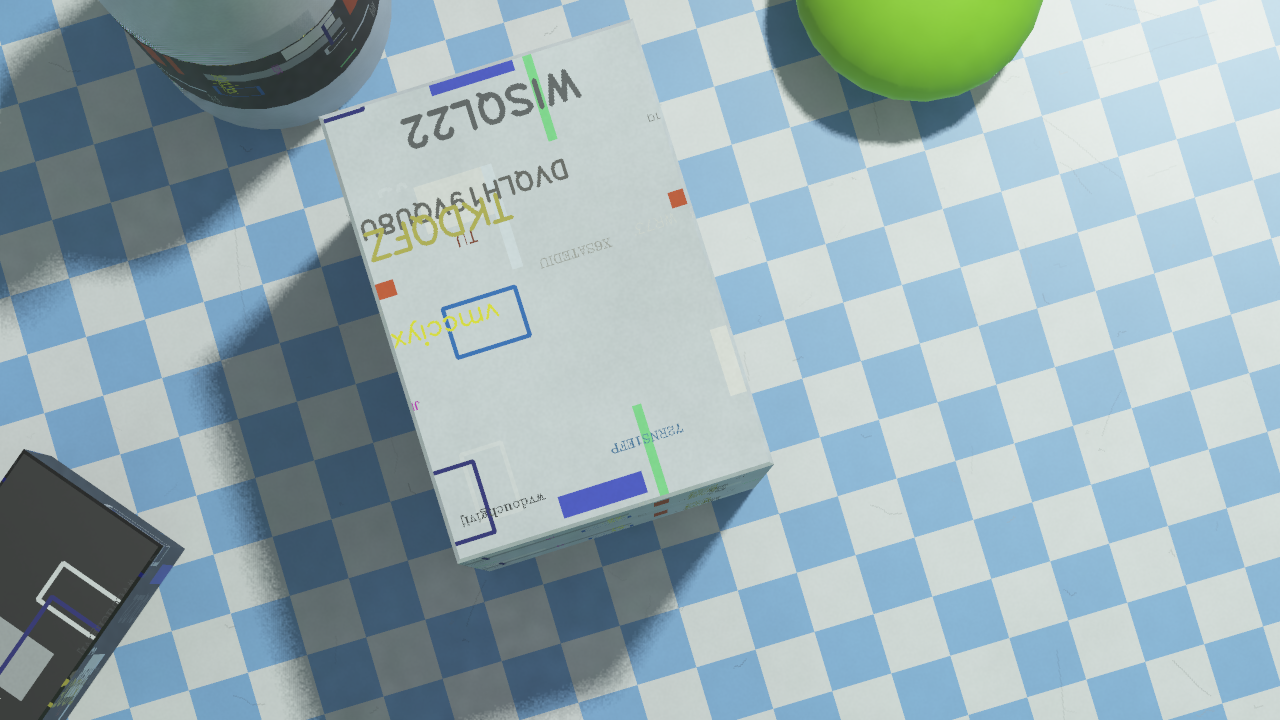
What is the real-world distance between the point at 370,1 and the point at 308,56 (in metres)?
0.04

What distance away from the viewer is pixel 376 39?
3.120ft

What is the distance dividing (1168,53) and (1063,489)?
0.363ft

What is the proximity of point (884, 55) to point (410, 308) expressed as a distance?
16.9 centimetres

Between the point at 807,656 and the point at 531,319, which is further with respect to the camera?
the point at 807,656

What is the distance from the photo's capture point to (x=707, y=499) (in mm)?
930

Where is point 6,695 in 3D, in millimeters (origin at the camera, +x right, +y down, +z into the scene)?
(-147, 78, 919)

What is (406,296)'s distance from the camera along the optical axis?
80.9 centimetres

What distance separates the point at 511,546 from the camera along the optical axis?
806 mm

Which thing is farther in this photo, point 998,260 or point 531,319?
point 998,260

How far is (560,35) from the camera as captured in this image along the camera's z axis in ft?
3.19

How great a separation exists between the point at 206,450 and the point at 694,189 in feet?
0.45

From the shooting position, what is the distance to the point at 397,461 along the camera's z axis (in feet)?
3.17

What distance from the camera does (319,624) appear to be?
96.5 centimetres

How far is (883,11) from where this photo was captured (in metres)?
0.92

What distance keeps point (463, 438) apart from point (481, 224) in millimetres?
44

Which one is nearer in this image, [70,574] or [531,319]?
[531,319]

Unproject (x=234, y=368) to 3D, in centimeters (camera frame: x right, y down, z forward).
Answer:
(-9.9, 0.2, 96.9)

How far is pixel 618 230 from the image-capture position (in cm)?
81.0

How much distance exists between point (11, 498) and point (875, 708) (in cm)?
21.5

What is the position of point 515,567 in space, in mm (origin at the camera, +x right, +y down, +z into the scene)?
(-30, 51, 965)
